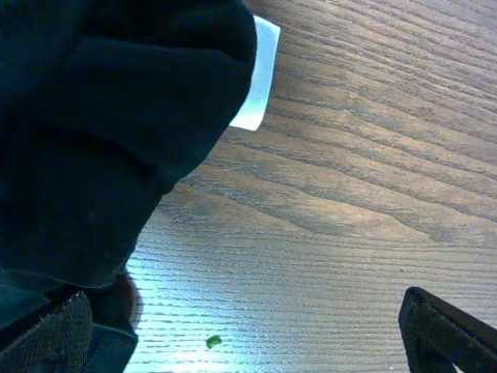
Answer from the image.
shift to point the gripper at the black garment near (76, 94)	Left: 0.056 meters, up: 0.050 meters
range to the black garment	0.117 meters
